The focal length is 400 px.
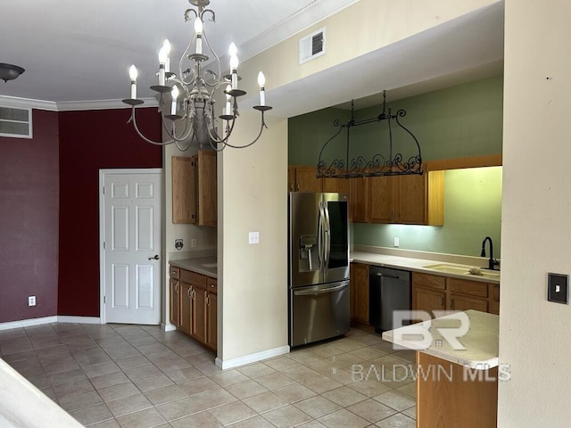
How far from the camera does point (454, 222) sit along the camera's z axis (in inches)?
181

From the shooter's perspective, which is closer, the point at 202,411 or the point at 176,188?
the point at 202,411

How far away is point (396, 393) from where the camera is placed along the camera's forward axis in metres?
3.25

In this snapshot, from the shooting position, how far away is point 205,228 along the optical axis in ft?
17.8

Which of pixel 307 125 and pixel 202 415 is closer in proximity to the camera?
pixel 202 415

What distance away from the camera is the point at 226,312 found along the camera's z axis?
378cm

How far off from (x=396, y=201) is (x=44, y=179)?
14.9 feet

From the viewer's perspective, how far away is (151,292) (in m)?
5.16

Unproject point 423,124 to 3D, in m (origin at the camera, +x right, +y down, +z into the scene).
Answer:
(1.69, -1.10, 4.93)

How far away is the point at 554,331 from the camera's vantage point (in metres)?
1.52

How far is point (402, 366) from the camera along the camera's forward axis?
381 cm

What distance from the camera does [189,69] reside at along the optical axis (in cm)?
227

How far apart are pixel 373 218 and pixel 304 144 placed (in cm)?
138

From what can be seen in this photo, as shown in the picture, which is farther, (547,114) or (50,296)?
(50,296)

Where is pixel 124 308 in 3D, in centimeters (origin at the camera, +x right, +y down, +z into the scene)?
(-210, 123, 523)

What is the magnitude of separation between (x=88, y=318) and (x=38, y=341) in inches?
30.0

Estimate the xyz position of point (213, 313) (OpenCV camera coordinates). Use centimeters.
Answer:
(-72, 100, 404)

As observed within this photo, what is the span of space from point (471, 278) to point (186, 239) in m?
3.37

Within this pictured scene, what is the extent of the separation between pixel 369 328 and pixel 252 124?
2.86 metres

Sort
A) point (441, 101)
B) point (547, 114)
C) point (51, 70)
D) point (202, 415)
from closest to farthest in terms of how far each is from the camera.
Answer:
point (547, 114) → point (202, 415) → point (51, 70) → point (441, 101)

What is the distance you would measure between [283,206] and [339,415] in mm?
2029

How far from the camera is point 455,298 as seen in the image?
12.9ft

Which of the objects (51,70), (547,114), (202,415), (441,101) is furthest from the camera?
(441,101)
